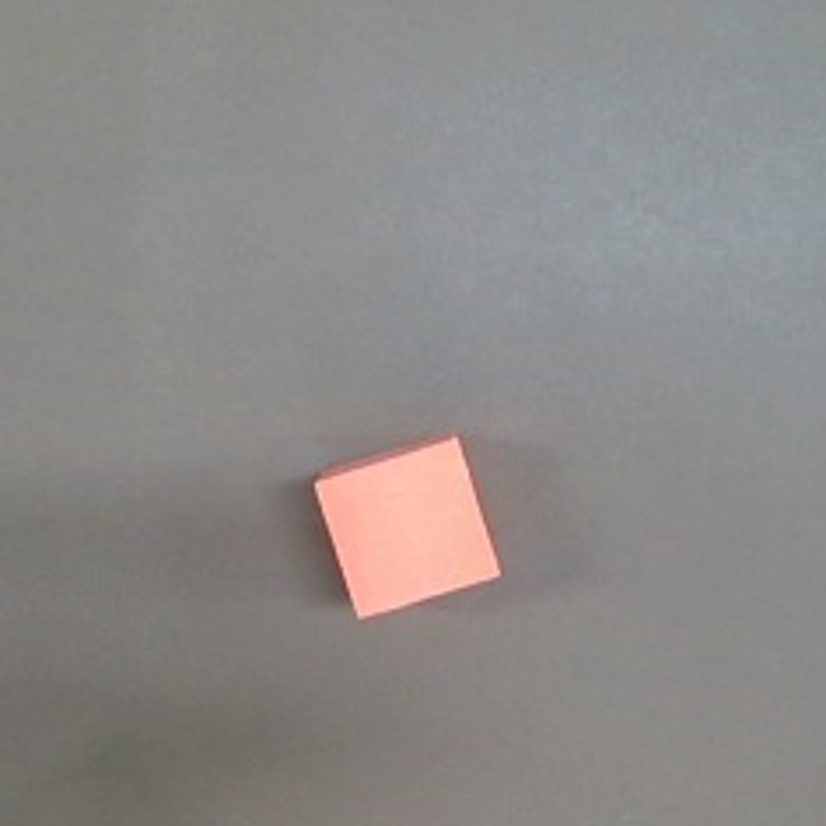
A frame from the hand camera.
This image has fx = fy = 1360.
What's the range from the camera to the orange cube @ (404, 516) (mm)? approximately 557 millimeters
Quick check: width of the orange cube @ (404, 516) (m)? approximately 0.06 meters
